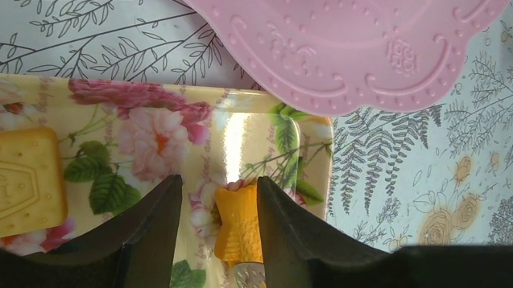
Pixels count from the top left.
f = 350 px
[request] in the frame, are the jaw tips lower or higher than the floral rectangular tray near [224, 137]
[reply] lower
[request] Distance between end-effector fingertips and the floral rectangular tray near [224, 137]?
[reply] approx 2 centimeters
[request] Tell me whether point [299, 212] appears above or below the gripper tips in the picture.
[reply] below
